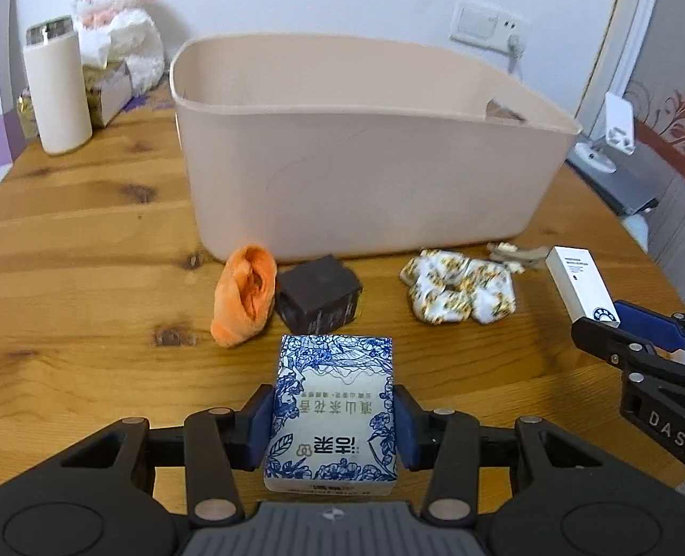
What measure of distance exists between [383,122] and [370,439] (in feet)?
0.483

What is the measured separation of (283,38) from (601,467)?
373 millimetres

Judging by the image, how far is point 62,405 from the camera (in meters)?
0.170

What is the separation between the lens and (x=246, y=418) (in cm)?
10.5

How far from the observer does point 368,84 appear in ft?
1.203

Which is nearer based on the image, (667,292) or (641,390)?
(641,390)

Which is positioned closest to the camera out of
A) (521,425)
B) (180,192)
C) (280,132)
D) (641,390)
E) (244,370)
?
(521,425)

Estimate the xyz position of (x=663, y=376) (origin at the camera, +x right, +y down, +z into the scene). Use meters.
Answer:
(0.126, 0.036, 0.114)

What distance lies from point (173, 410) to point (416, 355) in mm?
140

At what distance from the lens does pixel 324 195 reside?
8.65 inches

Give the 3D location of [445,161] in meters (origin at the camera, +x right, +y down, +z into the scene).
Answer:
(0.060, -0.068, 0.221)

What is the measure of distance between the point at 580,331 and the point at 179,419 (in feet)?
0.695

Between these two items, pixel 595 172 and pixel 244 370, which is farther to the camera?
pixel 595 172

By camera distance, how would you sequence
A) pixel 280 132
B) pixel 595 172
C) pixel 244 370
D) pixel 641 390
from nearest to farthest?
pixel 641 390
pixel 280 132
pixel 244 370
pixel 595 172

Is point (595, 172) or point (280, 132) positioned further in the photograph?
point (595, 172)

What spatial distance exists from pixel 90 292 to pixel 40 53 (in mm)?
268

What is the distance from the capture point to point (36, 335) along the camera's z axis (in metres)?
0.195

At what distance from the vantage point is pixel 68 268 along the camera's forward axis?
23.7cm

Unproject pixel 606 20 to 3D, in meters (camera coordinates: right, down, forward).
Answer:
(0.590, -0.584, 0.601)

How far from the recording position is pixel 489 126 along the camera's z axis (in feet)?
0.681

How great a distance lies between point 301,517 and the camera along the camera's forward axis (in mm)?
56

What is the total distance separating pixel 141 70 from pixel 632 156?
0.965 meters

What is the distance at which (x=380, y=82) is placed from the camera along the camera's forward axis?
1.208 feet
